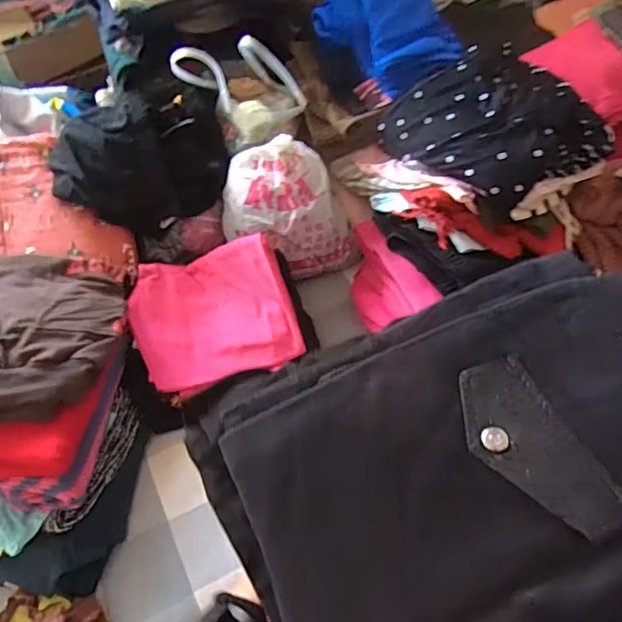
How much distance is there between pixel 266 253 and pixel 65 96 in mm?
648

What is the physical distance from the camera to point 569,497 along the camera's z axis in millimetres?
285

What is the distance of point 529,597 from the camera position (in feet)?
0.88

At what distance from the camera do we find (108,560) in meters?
0.69

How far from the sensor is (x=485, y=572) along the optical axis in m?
0.28

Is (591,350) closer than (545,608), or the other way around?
(545,608)

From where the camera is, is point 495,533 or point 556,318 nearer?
point 495,533

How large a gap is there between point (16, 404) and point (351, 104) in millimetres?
691

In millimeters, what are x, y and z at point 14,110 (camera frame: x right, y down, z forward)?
(-567, -384, 1017)

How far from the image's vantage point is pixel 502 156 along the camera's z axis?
2.241 ft

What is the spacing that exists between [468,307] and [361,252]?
0.56 m

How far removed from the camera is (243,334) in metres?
0.82

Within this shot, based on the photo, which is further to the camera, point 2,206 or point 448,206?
point 2,206

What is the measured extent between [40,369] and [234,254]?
0.32 metres

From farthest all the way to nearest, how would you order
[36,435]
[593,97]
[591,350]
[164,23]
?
1. [164,23]
2. [593,97]
3. [36,435]
4. [591,350]

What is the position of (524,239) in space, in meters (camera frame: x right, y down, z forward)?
(0.294, -0.099, 0.731)

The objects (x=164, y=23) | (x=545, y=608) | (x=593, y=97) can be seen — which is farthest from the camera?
(x=164, y=23)

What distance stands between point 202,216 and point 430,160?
15.03 inches

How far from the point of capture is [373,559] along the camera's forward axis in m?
0.29

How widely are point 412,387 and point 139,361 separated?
0.55m

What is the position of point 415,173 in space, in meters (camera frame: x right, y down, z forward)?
(0.153, -0.201, 0.778)

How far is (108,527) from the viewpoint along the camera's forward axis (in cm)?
69.1

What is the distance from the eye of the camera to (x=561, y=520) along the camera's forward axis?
0.916 ft
